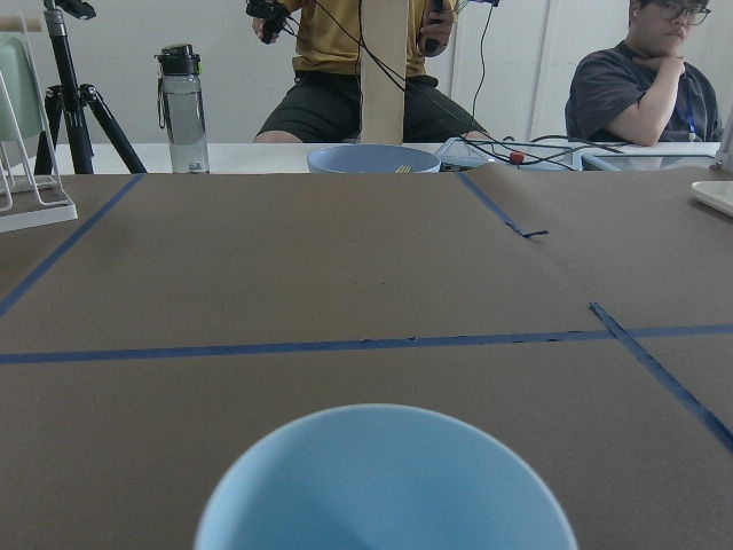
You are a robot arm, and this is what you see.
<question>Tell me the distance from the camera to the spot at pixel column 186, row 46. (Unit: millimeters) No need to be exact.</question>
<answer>936</answer>
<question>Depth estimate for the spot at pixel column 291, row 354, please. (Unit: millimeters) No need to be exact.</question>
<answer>316</answer>
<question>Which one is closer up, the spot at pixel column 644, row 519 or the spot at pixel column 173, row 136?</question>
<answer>spot at pixel column 644, row 519</answer>
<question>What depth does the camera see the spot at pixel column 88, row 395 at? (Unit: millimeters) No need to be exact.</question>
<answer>278</answer>
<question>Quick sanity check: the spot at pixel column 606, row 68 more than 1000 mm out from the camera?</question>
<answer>yes</answer>
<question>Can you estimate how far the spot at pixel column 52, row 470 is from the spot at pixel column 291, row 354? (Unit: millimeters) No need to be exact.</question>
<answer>131</answer>
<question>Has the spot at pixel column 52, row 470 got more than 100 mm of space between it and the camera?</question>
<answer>yes</answer>
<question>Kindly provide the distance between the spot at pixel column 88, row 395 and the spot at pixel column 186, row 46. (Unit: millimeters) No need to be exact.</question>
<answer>827</answer>
